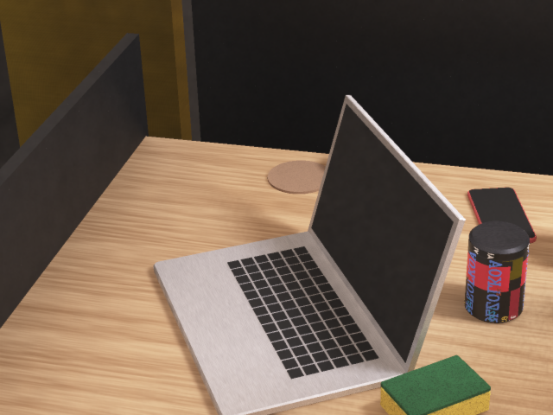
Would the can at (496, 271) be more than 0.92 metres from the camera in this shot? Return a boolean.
True
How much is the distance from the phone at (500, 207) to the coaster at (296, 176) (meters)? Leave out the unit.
0.31
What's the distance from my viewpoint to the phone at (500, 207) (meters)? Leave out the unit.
1.71
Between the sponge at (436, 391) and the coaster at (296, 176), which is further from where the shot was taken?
coaster
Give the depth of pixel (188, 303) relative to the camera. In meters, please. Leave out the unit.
1.52
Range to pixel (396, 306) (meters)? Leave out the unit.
1.42
